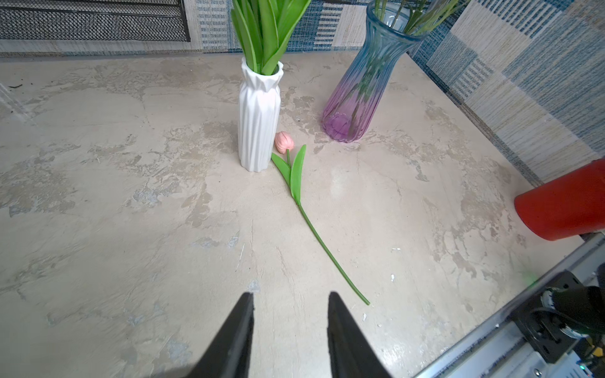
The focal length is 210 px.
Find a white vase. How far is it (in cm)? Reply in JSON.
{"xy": [259, 89], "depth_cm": 26.4}
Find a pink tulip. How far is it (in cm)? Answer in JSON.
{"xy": [284, 143], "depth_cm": 42.2}
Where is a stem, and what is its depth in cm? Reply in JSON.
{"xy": [303, 213], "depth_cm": 37.1}
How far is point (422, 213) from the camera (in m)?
0.430
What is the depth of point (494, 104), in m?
0.642
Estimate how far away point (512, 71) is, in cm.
59.1
